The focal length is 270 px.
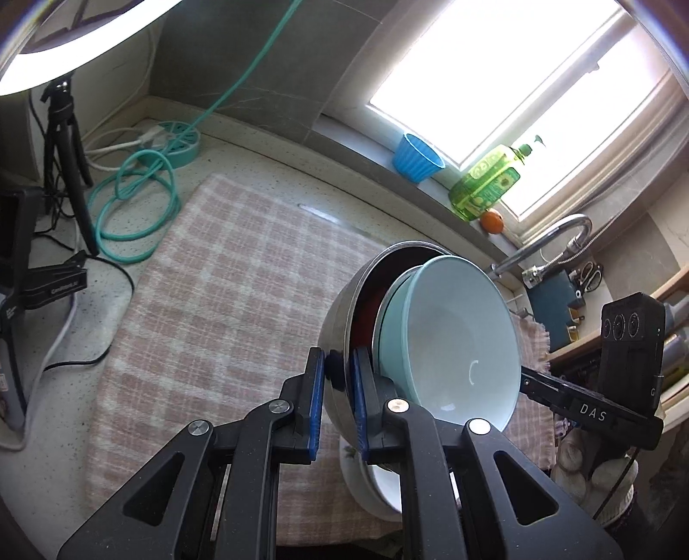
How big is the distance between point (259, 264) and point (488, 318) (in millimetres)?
244

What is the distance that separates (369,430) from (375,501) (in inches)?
7.99

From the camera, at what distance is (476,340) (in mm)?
159

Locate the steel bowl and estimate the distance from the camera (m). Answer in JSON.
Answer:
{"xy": [340, 319], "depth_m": 0.122}

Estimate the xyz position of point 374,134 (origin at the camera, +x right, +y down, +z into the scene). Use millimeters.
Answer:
(79, -343, 525)

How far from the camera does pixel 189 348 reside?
0.711 feet

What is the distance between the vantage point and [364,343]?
0.400 ft

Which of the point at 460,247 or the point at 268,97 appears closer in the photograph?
the point at 268,97

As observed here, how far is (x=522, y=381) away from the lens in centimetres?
14.9

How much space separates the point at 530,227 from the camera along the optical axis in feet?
2.408

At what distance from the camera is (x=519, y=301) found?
726mm

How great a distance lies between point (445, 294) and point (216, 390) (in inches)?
8.21

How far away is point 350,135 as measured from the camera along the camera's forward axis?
0.487 m

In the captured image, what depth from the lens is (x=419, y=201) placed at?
1.771ft

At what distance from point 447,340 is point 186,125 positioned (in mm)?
509

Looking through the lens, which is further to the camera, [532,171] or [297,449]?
[532,171]

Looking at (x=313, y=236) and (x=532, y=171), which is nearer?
(x=313, y=236)

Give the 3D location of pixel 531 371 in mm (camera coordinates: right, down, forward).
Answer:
(139, 62, 148)
